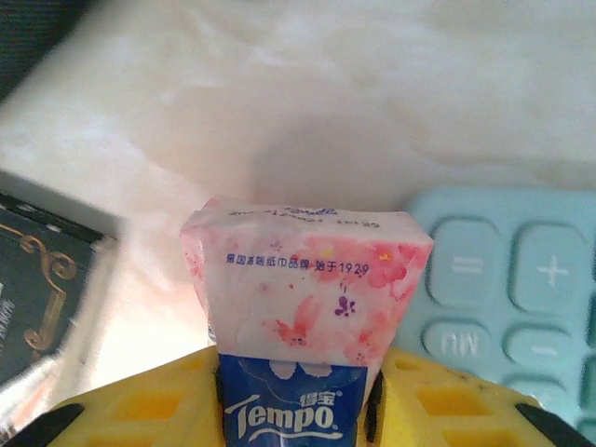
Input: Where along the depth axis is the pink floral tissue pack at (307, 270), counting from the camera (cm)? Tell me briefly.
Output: About 6.9 cm from the camera.
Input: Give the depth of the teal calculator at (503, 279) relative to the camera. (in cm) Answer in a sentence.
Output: The depth is 9.7 cm.
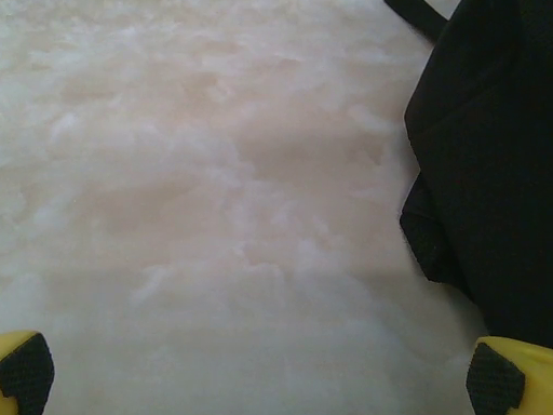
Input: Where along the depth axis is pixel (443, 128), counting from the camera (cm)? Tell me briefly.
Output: About 16.5 cm from the camera.
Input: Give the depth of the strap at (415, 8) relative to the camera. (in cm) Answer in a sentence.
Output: The depth is 28.7 cm.
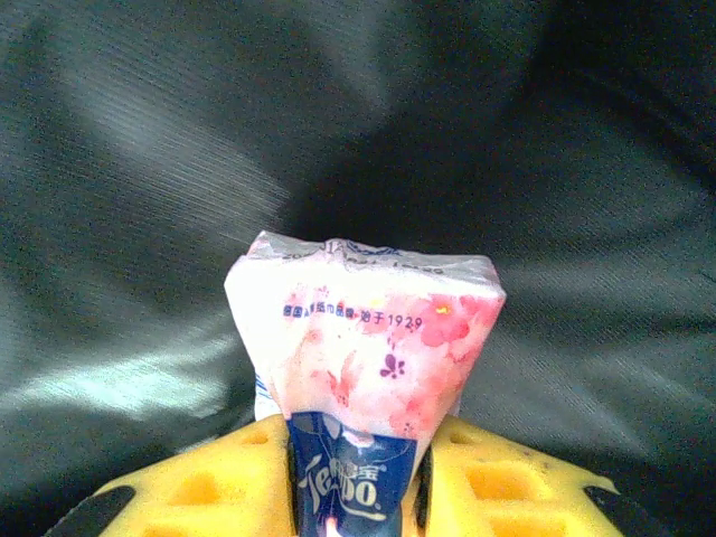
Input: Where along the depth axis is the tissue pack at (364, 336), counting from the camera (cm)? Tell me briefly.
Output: About 7.0 cm from the camera.
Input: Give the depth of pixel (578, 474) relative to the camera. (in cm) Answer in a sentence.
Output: The depth is 6.6 cm.
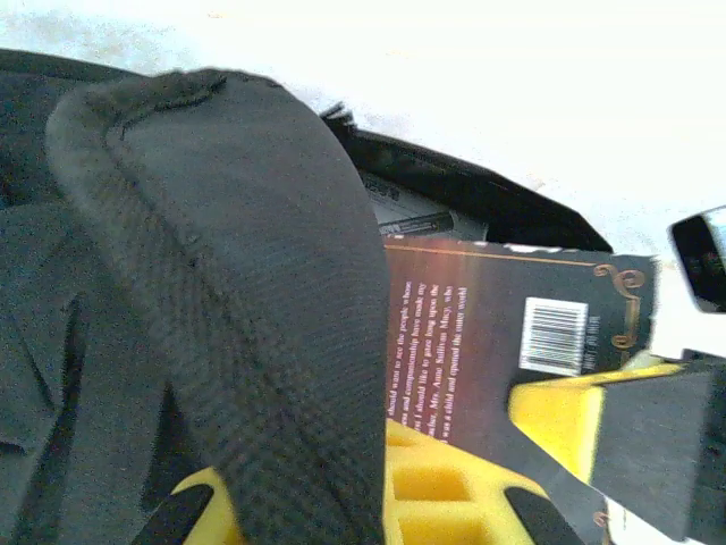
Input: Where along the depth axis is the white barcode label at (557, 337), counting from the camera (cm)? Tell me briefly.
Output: About 19.1 cm from the camera.
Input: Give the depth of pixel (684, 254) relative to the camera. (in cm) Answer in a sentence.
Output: The depth is 19.8 cm.
